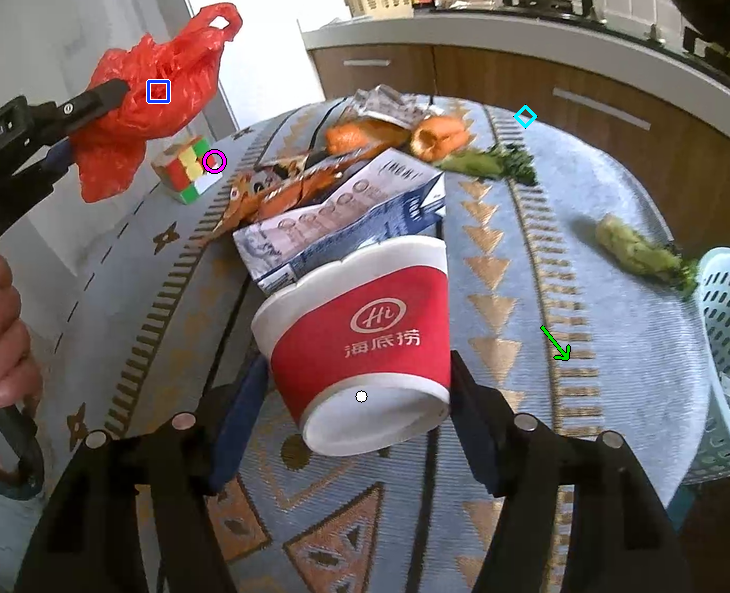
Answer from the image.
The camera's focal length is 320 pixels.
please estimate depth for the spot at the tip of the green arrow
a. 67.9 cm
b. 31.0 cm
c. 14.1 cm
c
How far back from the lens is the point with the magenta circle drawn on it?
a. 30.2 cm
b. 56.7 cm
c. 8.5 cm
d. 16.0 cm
a
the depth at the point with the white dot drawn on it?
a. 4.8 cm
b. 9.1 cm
b
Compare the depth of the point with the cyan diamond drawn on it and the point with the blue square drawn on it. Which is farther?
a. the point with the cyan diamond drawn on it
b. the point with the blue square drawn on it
a
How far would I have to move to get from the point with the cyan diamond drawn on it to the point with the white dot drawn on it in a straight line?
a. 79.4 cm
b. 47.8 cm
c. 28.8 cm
b
